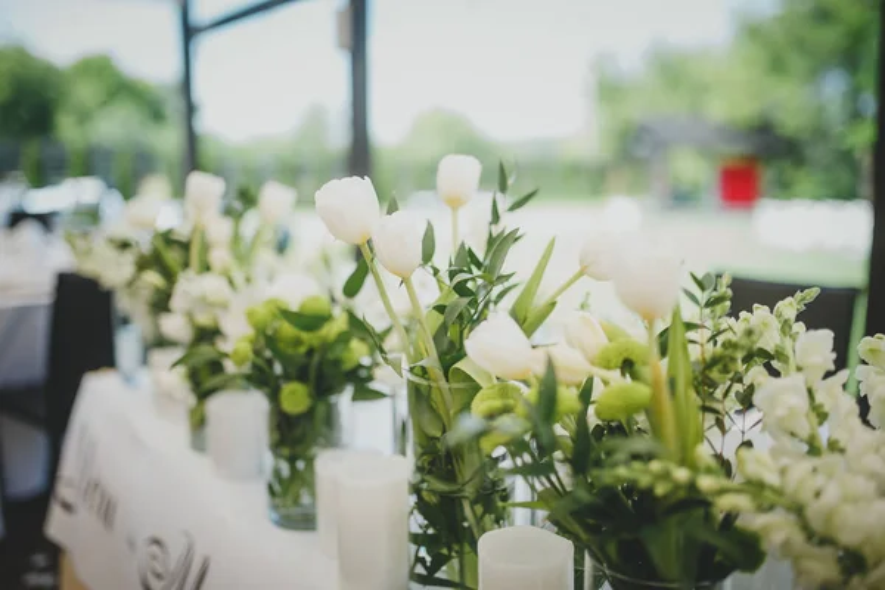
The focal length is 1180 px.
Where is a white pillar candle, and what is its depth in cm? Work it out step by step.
Pixel: (331, 493)
Edge pixels: (323, 552), (338, 449)
Span in the image = sqrt((338 - 323)**2 + (552 - 449)**2) = 104 px
Actual span ~ 10.3 cm
Depth = focal length * actual span / span in the image = 1180 * 10.3 / 104 = 116.9 cm
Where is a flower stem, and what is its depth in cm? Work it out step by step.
Pixel: (661, 400)
Edge pixels: (649, 323), (671, 457)
Span in the image = sqrt((671 - 649)**2 + (457 - 323)**2) = 136 px
Actual span ~ 9.6 cm
Depth = focal length * actual span / span in the image = 1180 * 9.6 / 136 = 83.3 cm
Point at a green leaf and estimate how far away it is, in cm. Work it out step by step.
Pixel: (531, 286)
Edge pixels: (516, 322), (553, 238)
Span in the image = sqrt((553 - 516)**2 + (322 - 238)**2) = 92 px
Actual span ~ 7.9 cm
Depth = focal length * actual span / span in the image = 1180 * 7.9 / 92 = 101.3 cm
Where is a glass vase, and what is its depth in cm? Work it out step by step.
Pixel: (301, 457)
Edge pixels: (280, 527), (322, 396)
Span in the image = sqrt((322 - 280)**2 + (527 - 396)**2) = 138 px
Actual span ~ 14.6 cm
Depth = focal length * actual span / span in the image = 1180 * 14.6 / 138 = 124.8 cm
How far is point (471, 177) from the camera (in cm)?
105.4
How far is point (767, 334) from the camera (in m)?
0.92
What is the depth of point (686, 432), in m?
0.84
